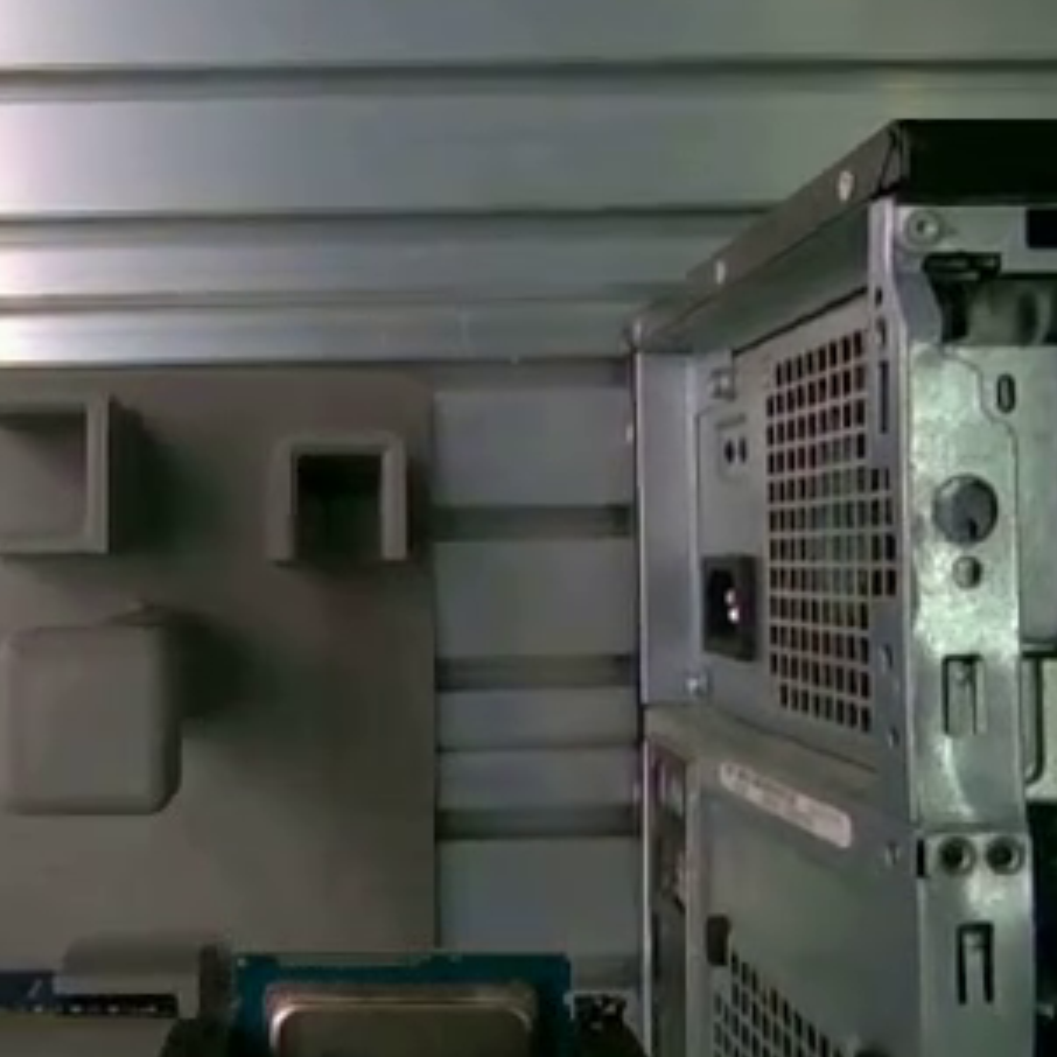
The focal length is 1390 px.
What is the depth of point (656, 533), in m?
0.359
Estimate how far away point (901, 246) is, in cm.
20.3
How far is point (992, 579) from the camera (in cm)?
19.7
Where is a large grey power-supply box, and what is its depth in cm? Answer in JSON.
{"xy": [1041, 435], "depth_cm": 19.9}
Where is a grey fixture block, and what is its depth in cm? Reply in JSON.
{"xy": [334, 481], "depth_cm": 34.6}
